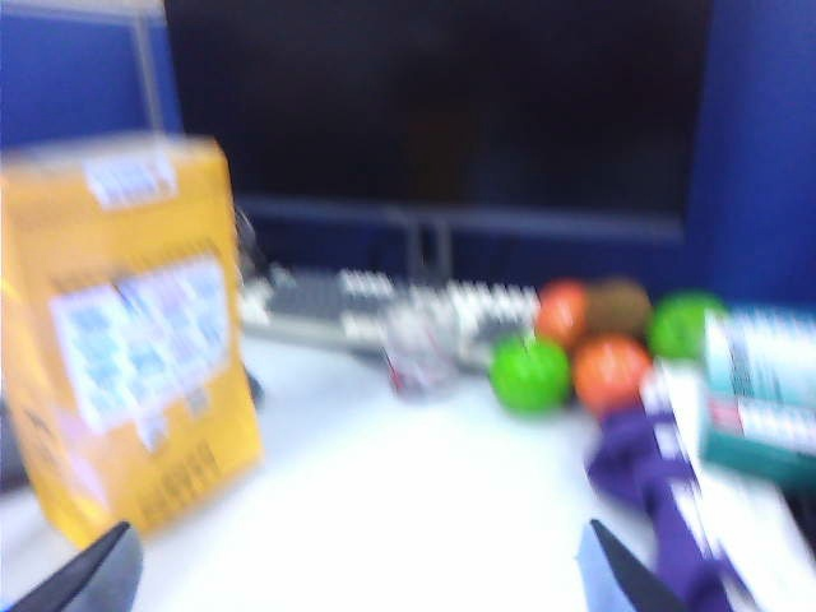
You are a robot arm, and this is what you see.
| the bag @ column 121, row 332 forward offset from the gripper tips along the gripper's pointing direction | 0.25 m |
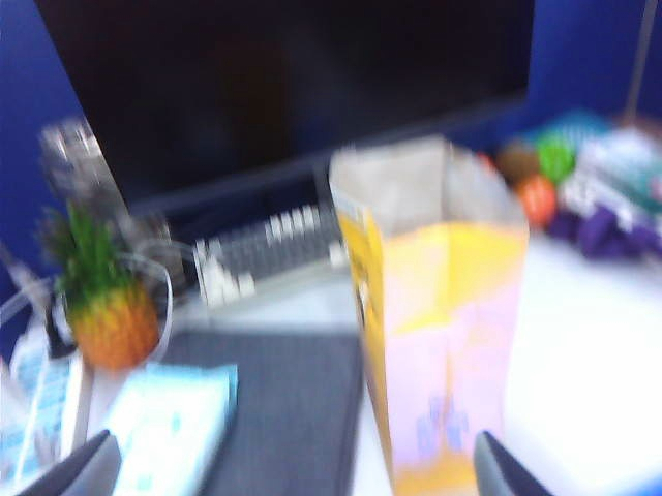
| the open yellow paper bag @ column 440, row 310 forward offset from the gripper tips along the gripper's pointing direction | 0.20 m |
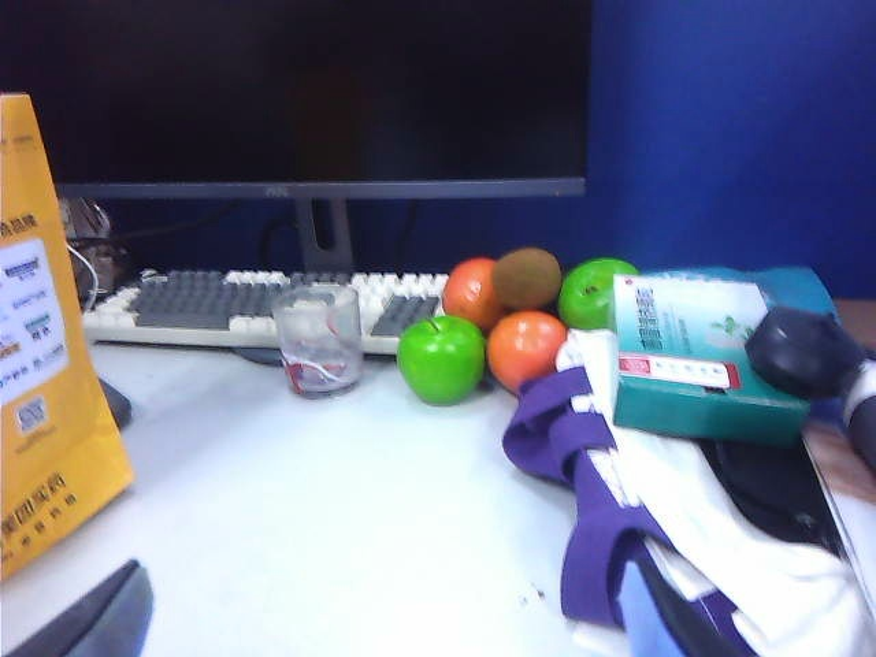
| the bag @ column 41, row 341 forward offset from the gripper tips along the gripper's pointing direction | 0.25 m |
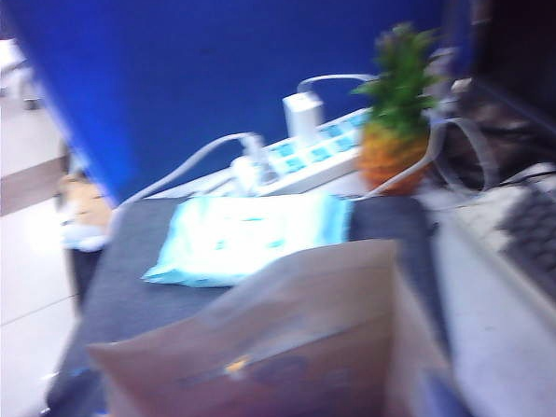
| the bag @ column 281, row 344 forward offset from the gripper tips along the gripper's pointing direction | 0.10 m |
